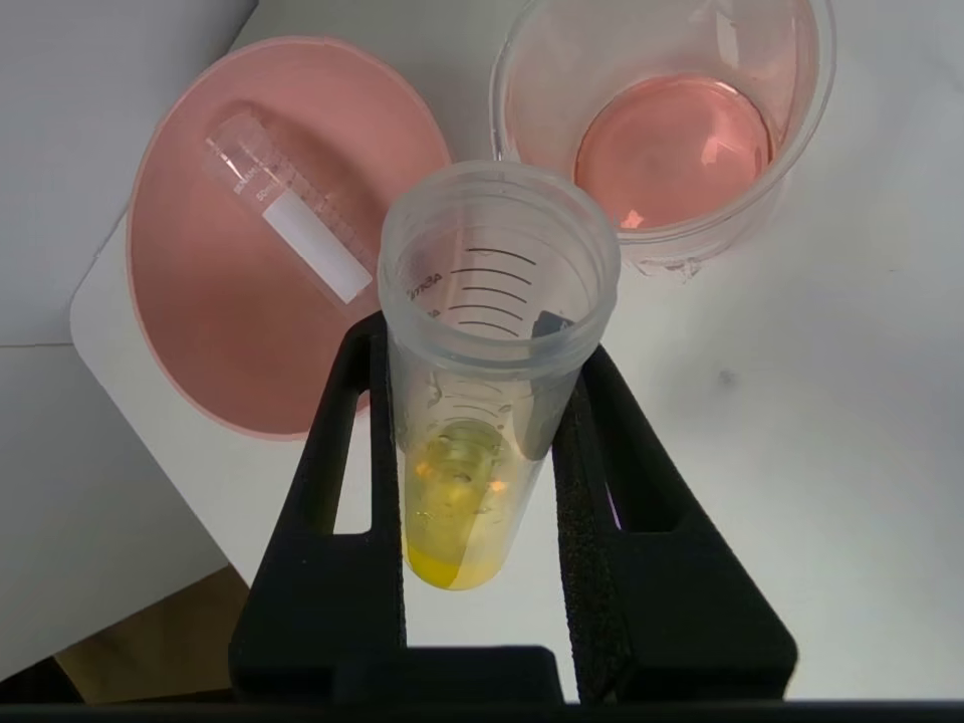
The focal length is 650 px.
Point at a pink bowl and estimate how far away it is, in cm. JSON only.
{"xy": [244, 327], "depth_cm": 30.2}
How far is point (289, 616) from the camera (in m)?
0.07
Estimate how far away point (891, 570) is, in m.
0.23
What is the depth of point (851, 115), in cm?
22.9
